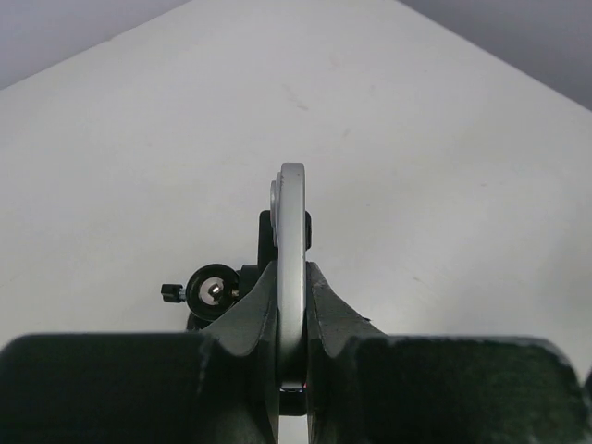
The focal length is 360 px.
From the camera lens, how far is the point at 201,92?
0.48 metres

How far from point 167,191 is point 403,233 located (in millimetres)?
262

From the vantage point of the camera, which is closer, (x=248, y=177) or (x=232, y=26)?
(x=248, y=177)

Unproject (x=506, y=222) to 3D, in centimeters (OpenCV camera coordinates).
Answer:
(23.2, -0.6, 40.0)

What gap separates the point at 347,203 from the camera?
404 mm

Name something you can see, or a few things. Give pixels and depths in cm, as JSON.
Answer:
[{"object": "phone", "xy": [290, 222], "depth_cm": 11.1}]

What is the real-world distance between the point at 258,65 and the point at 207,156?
172mm

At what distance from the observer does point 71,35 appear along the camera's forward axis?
48.2 cm

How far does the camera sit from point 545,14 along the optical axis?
1.663 ft

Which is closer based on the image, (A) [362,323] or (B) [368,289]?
(A) [362,323]

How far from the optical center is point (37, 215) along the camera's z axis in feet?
1.25

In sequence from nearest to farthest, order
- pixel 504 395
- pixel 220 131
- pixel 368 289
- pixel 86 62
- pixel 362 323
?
pixel 504 395 → pixel 362 323 → pixel 368 289 → pixel 220 131 → pixel 86 62

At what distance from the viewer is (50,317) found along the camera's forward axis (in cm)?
33.3

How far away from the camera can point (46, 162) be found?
0.41m

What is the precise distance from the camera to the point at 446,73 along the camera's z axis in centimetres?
51.4

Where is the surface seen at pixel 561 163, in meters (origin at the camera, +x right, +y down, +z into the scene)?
(0.326, -0.080, 0.443)

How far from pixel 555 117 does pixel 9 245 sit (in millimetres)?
669

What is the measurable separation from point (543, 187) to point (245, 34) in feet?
1.49
